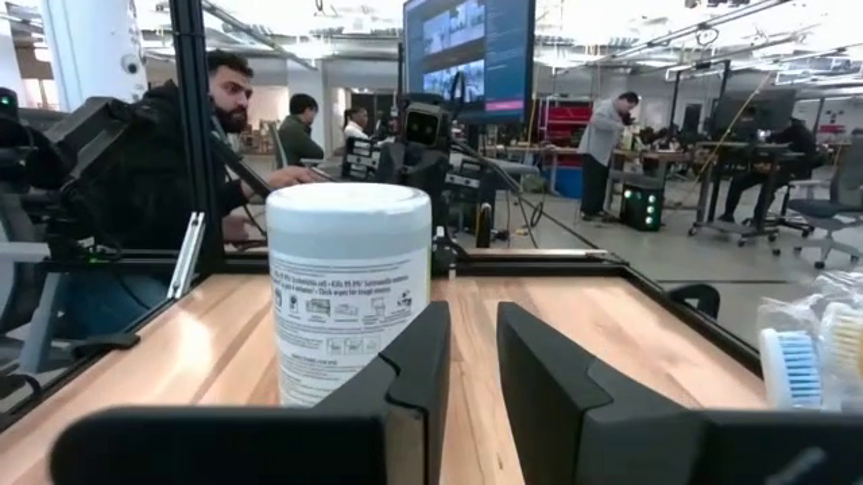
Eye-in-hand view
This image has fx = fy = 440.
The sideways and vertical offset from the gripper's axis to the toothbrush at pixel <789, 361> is 12.7 cm to the right and 4.5 cm down.
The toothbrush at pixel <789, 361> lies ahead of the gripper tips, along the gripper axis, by 4.5 cm.
